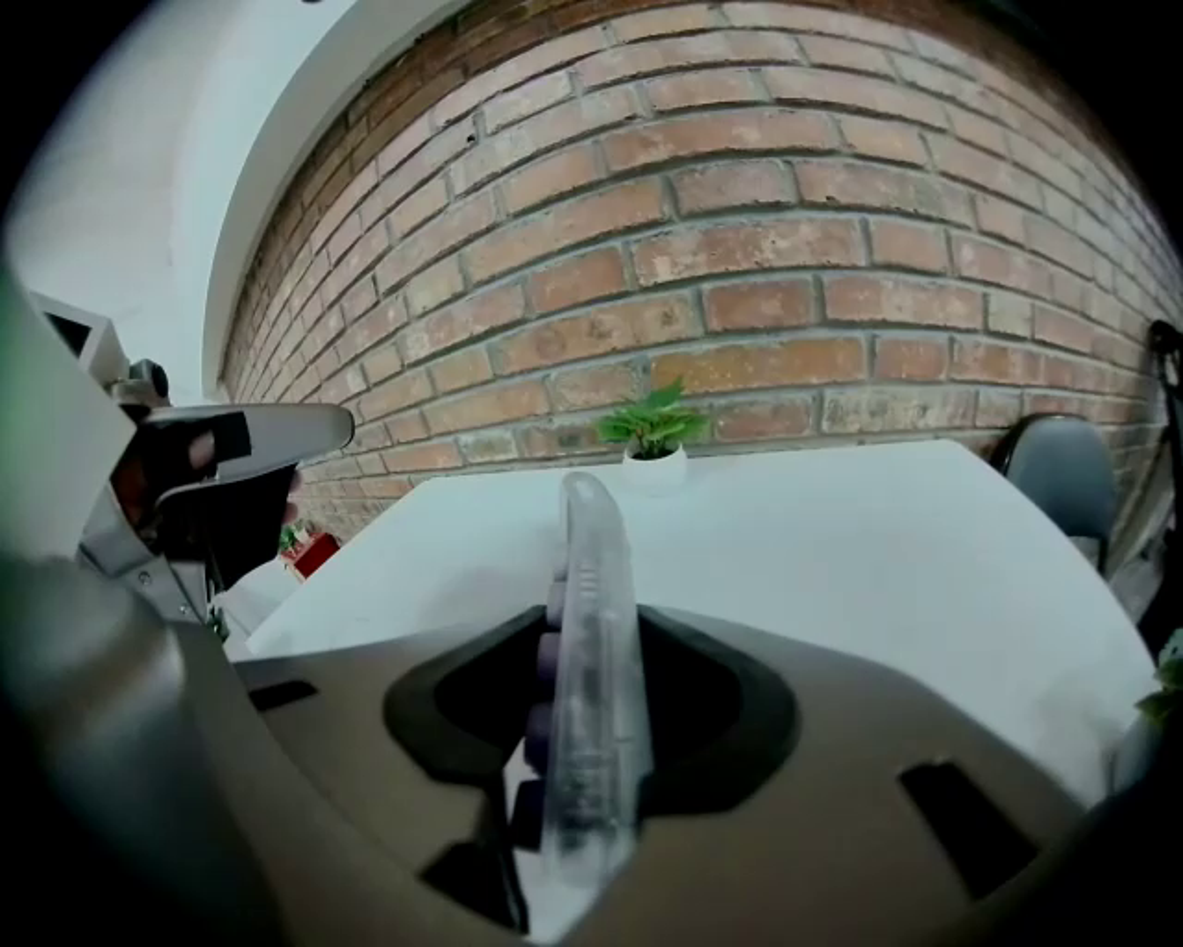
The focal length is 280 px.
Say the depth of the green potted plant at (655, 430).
23 cm

